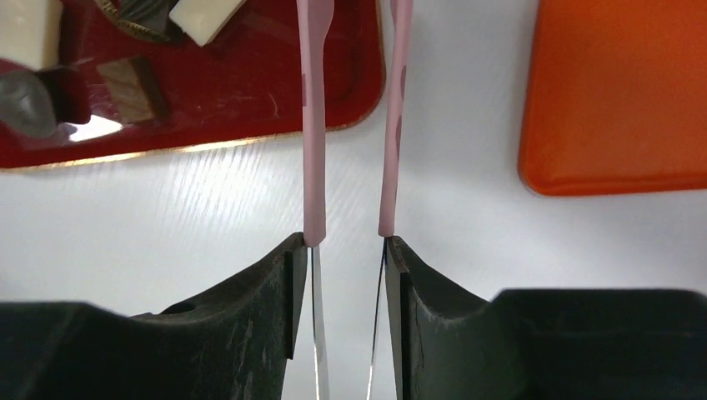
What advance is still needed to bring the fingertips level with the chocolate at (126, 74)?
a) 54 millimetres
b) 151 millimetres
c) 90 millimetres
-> c
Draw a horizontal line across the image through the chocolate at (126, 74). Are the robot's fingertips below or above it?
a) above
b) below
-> b
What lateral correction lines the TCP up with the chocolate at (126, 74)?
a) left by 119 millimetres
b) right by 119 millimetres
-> a
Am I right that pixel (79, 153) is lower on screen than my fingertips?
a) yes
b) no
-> b
